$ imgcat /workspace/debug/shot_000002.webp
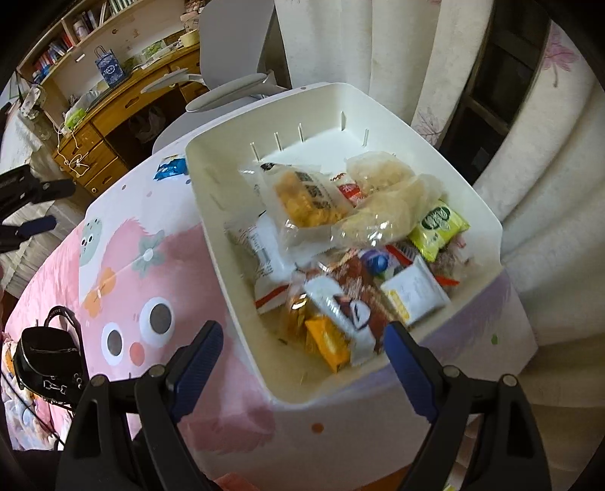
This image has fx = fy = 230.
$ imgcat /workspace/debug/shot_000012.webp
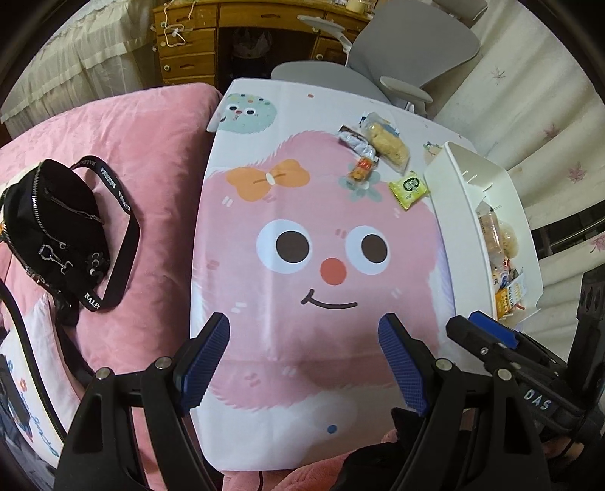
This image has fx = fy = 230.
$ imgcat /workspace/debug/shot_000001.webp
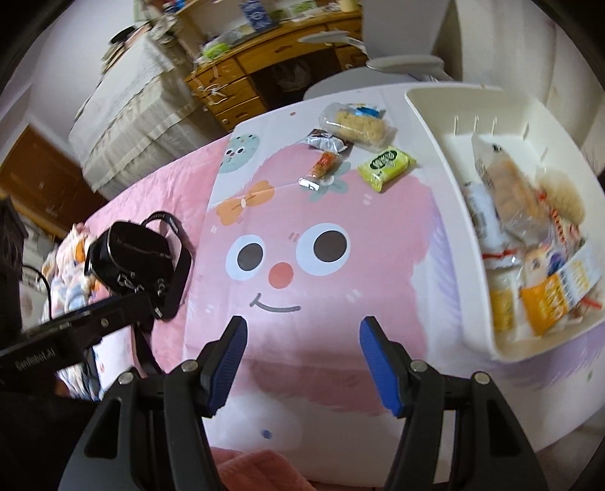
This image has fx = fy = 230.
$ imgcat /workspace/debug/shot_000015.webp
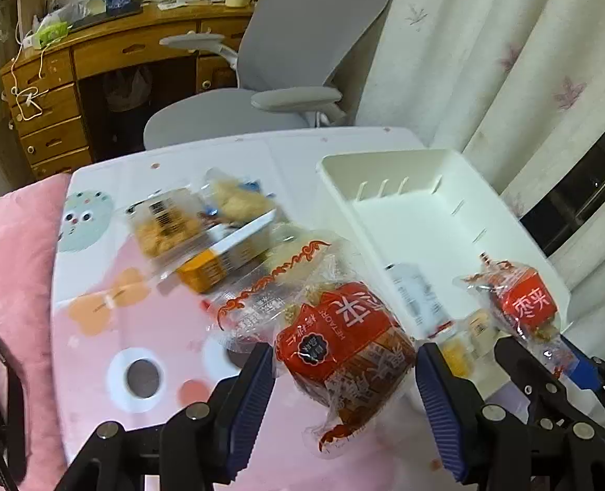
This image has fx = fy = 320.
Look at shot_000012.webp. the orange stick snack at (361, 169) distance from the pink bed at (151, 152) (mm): 455
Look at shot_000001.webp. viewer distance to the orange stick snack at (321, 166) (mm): 308
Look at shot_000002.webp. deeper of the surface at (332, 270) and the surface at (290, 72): surface at (290, 72)
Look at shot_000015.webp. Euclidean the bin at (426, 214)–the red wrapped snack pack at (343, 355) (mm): 424
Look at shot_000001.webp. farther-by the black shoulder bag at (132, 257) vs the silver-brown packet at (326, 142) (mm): 159
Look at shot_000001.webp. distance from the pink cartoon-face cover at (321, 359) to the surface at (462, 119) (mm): 382
